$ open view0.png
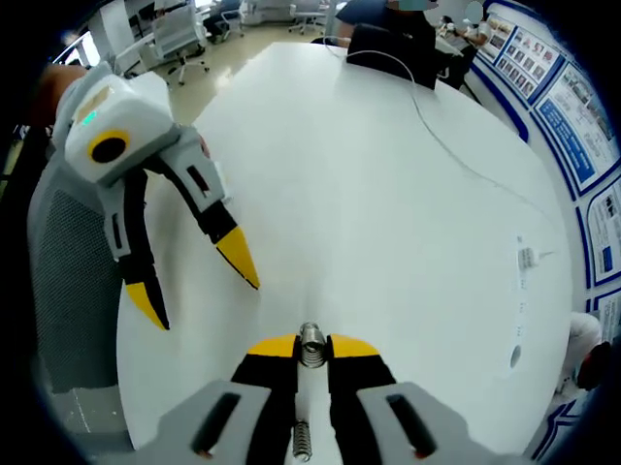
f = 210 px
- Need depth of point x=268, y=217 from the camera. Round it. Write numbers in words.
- Twenty centimetres
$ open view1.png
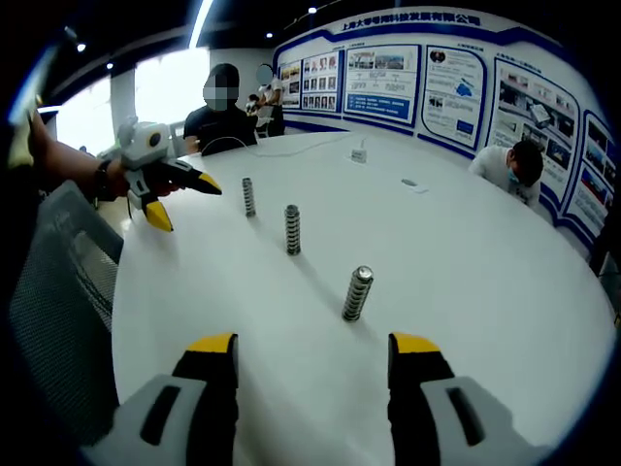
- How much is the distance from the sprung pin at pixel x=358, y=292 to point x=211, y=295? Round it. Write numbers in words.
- Fourteen centimetres
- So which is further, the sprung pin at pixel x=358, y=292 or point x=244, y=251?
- Point x=244, y=251
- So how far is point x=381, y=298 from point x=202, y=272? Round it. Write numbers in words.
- Nineteen centimetres
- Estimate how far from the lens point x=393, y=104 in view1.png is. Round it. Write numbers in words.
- One hundred eighty-nine centimetres
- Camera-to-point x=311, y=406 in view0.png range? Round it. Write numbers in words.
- Fifteen centimetres
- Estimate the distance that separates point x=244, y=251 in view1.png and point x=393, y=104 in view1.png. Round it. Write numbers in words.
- Two hundred fifty-one centimetres
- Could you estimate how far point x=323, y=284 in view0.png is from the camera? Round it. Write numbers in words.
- Nineteen centimetres
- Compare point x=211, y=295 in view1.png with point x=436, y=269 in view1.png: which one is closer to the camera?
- Point x=211, y=295 in view1.png
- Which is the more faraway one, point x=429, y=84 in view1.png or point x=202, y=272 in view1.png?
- Point x=429, y=84 in view1.png
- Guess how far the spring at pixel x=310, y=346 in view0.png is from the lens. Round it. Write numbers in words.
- Eleven centimetres
